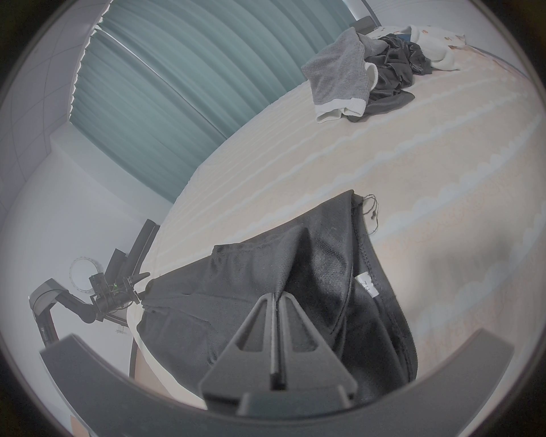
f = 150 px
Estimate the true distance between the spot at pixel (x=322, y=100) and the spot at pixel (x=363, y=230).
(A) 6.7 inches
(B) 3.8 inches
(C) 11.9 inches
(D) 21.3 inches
(C) 11.9 inches
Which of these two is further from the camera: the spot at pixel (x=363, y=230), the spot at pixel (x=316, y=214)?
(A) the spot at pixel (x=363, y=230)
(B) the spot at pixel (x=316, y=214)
(B) the spot at pixel (x=316, y=214)
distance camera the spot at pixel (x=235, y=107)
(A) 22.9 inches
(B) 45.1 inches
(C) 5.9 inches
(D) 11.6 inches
(B) 45.1 inches
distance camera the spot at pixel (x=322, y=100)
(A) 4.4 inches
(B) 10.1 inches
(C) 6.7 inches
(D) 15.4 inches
(B) 10.1 inches
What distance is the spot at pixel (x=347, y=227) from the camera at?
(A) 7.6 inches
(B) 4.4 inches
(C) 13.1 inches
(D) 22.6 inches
(B) 4.4 inches
